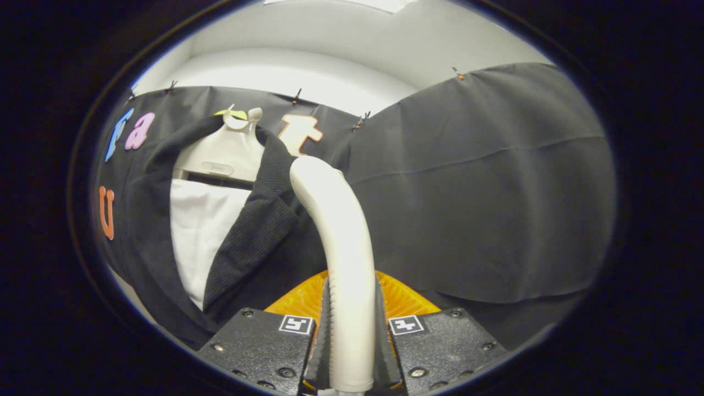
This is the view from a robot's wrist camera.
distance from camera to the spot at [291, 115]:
72.5 cm
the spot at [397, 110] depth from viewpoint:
63.7 cm
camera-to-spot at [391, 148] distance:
61.2 cm
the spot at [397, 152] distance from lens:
58.0 cm
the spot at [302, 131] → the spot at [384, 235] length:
64.6 cm
